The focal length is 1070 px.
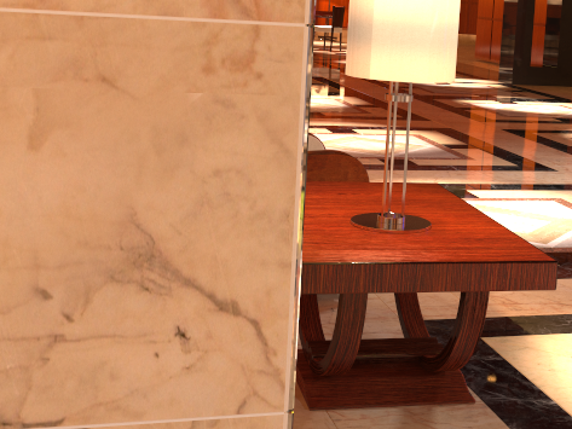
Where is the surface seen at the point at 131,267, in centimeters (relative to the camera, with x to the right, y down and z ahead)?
(-22, 7, 160)

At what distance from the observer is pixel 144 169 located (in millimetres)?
1575

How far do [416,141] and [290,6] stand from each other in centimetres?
746

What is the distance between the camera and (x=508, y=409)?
3.31 metres

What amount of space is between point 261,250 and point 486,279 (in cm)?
141

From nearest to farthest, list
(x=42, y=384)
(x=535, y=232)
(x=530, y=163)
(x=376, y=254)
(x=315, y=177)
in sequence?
(x=42, y=384), (x=376, y=254), (x=315, y=177), (x=535, y=232), (x=530, y=163)

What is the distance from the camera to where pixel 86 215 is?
1572 mm

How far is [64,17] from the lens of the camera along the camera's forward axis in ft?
4.94

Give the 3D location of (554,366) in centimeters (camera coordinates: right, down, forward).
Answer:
(92, 53, 368)

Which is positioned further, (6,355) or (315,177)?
(315,177)

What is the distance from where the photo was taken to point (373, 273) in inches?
113

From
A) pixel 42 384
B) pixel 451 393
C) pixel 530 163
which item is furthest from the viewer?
pixel 530 163

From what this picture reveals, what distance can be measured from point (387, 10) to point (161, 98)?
1600 millimetres

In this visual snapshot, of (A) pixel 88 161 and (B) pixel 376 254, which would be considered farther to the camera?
(B) pixel 376 254

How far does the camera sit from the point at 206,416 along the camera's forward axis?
168 cm

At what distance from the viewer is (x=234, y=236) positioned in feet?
5.32

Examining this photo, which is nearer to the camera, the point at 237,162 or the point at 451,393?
the point at 237,162

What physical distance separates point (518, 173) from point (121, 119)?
634cm

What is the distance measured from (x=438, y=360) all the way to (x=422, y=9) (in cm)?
109

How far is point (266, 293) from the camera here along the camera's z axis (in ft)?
5.42

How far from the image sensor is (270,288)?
165 centimetres

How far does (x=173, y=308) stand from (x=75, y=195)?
0.73ft

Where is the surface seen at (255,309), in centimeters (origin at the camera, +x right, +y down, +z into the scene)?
(-4, 14, 166)
